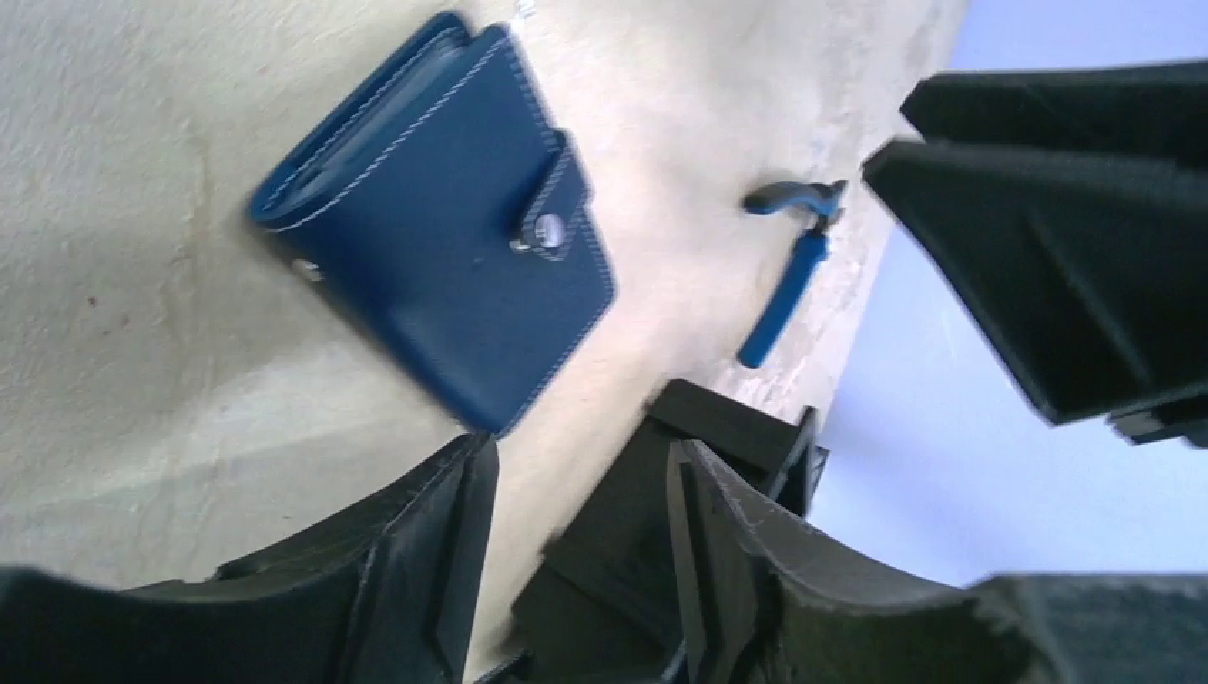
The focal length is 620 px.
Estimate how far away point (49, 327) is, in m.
0.11
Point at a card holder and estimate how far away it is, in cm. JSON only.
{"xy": [425, 198], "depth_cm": 14.8}
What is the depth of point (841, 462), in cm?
79.4
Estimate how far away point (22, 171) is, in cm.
10.1
